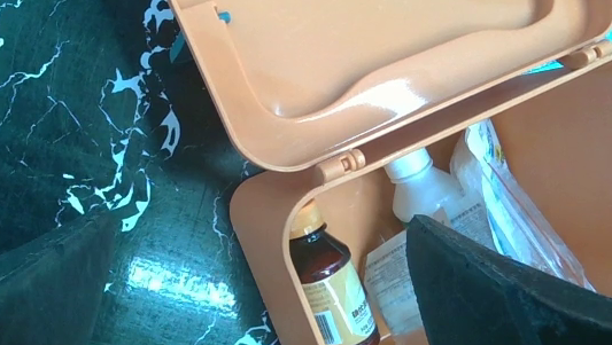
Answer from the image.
How far from the camera would you say the white bottle at x=424, y=188 is?
a: 318 mm
b: 114 mm
c: 160 mm
d: 226 mm
Answer: a
What depth would a depth sensor at the camera report for pixel x=296, y=177?
a: 1767 mm
b: 230 mm
c: 896 mm
d: 454 mm
Answer: b
Determine whether the brown bottle at x=338, y=287 or pixel x=446, y=122 is closer to the camera.
a: pixel x=446, y=122
b: the brown bottle at x=338, y=287
Answer: a
what depth is pixel x=458, y=85 at
a: 134 mm
b: 246 mm
c: 833 mm
d: 453 mm
Answer: b
Report the depth value at pixel x=332, y=290.
a: 293 mm
b: 417 mm
Answer: a
I want to know how far pixel x=363, y=236 is from the camera.
a: 508 mm
b: 235 mm
c: 345 mm
Answer: c
Any idea how far the white bottle at x=424, y=188 is from the brown bottle at x=338, y=287?
a: 180 mm
b: 83 mm
c: 38 mm
d: 390 mm
Answer: b
Estimate the camera's range to pixel x=193, y=251.
a: 1208 mm
b: 610 mm
c: 2396 mm
d: 307 mm
Answer: d
